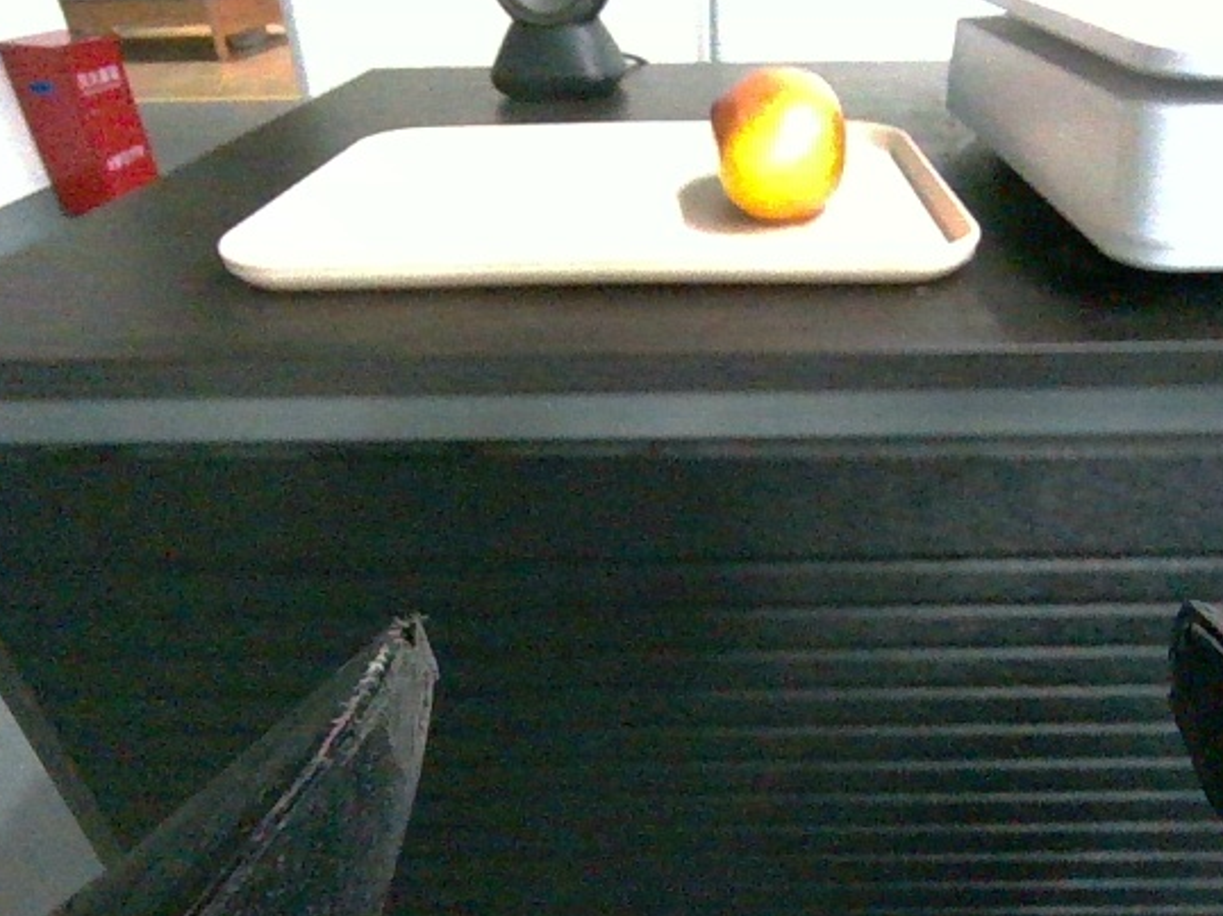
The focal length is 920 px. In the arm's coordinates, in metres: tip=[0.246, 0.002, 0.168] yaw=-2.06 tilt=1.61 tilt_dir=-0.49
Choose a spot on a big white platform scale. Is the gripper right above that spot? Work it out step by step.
Big white platform scale: at (1194, 112)
Going straight down, the gripper lands: below the picture
Gap right in the picture: about 0.147 m
Gap up in the picture: about 0.230 m
Picture right, in the arm's axes = (cos(yaw), sin(yaw)) = (cos(-2.06), sin(-2.06)) = (-0.470, -0.883)
Picture up, in the arm's axes = (-sin(yaw), cos(yaw)) = (0.883, -0.470)
Move = gap right * picture right + gap up * picture up = 0.147 * (-0.470, -0.883) + 0.230 * (0.883, -0.470) = (0.134, -0.238) m
Goal = tip + move = (0.246, 0.002) + (0.134, -0.238) = (0.380, -0.236) m
Distance to move = sqrt(0.134^2 + (-0.238)^2) = 0.273 m
Lined up (within 0.02 m)? 0.273 >= 0.02, so no
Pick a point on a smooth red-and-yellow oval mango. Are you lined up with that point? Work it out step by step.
Smooth red-and-yellow oval mango: at (778, 144)
Going straight down, the gripper lands: below the picture
Gap right in the picture: about 0.021 m
Gap up in the picture: about 0.325 m
Picture right, in the arm's axes = (cos(yaw), sin(yaw)) = (cos(-2.06), sin(-2.06)) = (-0.470, -0.883)
Picture up, in the arm's axes = (-sin(yaw), cos(yaw)) = (0.883, -0.470)
Move = gap right * picture right + gap up * picture up = 0.021 * (-0.470, -0.883) + 0.325 * (0.883, -0.470) = (0.277, -0.171) m
Goal = tip + move = (0.246, 0.002) + (0.277, -0.171) = (0.523, -0.169) m
Distance to move = sqrt(0.277^2 + (-0.171)^2) = 0.326 m
Lined up (within 0.02 m)? 0.326 >= 0.02, so no
